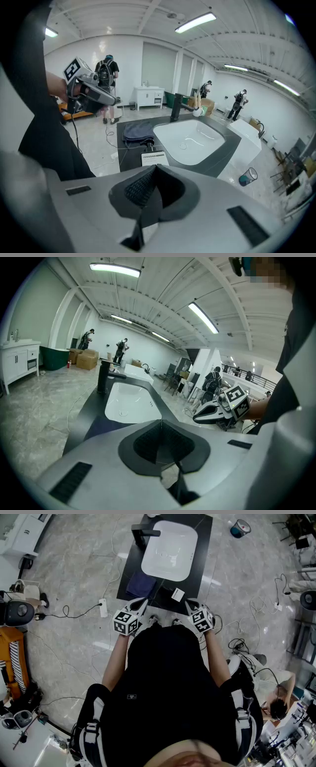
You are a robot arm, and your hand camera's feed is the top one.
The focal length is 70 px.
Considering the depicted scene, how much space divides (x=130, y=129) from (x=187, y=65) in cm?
418.4

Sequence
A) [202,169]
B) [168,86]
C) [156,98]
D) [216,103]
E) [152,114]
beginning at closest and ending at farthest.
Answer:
[202,169], [152,114], [156,98], [168,86], [216,103]

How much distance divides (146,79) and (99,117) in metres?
2.150

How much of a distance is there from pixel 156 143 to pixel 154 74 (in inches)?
124.82

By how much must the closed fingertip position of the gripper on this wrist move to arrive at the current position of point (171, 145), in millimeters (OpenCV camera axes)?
(101, 73, 391)

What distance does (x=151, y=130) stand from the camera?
36.5 cm

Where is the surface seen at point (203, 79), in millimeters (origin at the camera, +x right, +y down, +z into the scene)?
(2564, -2712, 3410)

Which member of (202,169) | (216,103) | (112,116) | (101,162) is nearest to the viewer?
(202,169)

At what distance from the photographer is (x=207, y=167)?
0.753 feet

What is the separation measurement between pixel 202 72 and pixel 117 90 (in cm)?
439.1

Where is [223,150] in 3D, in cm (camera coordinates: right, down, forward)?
(33.7, 11.8, 30.4)

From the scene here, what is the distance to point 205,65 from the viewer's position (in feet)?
9.721

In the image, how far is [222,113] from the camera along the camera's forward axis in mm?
3670

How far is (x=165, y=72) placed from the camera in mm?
2729

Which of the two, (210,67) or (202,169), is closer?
(202,169)

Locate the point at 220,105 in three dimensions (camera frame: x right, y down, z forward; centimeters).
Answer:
(386.5, -138.2, 375.1)

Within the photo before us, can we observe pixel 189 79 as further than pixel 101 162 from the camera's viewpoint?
Yes

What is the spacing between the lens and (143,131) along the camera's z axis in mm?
353

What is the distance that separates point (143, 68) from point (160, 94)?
1190 mm

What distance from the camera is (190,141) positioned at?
20.56 inches

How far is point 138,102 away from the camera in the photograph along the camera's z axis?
2.530 meters

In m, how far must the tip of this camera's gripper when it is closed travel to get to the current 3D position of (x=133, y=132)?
0.259

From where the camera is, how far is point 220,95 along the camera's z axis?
3628mm

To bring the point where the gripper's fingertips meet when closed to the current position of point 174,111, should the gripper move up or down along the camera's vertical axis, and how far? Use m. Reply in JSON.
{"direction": "up", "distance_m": 0.164}

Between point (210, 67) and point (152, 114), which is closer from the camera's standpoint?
point (152, 114)

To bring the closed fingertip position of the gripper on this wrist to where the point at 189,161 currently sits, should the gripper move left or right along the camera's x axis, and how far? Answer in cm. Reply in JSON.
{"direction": "right", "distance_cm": 18.0}

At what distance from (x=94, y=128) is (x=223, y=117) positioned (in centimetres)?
508.0
